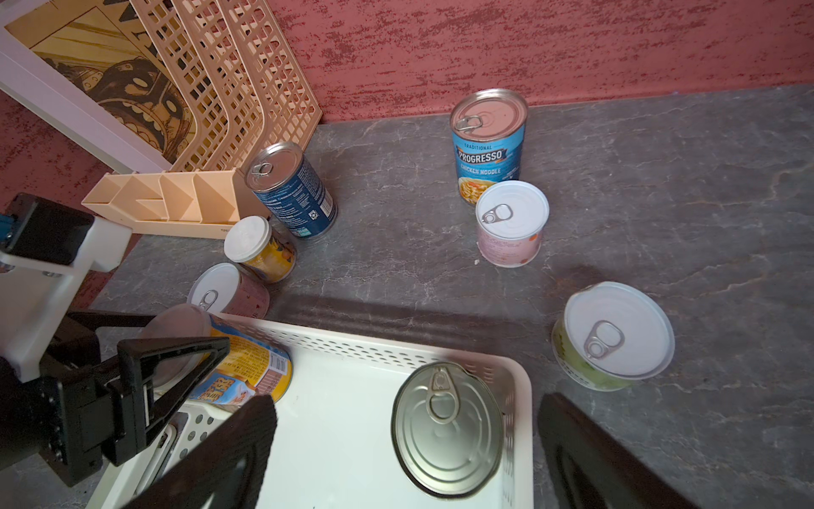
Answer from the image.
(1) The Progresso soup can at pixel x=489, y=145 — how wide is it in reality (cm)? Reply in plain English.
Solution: From the image, the width of the Progresso soup can at pixel x=489, y=145 is estimated at 8 centimeters.
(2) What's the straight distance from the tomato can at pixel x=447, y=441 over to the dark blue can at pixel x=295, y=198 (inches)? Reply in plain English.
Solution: The estimated distance from the dark blue can at pixel x=295, y=198 to the tomato can at pixel x=447, y=441 is 13 inches.
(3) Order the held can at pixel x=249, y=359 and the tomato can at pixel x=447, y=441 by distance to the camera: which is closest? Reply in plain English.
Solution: The held can at pixel x=249, y=359 and the tomato can at pixel x=447, y=441 differ in depth, and the closer of them is the tomato can.
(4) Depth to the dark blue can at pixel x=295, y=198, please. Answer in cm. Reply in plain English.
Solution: The estimated depth of the dark blue can at pixel x=295, y=198 from the camera is 39 centimeters.
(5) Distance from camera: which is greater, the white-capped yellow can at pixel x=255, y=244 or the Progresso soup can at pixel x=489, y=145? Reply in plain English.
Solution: As for the white-capped yellow can at pixel x=255, y=244 and the Progresso soup can at pixel x=489, y=145, the farther away is the white-capped yellow can.
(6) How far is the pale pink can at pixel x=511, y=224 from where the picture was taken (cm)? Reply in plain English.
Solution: The pale pink can at pixel x=511, y=224 lies at roughly 31 centimeters from the camera.
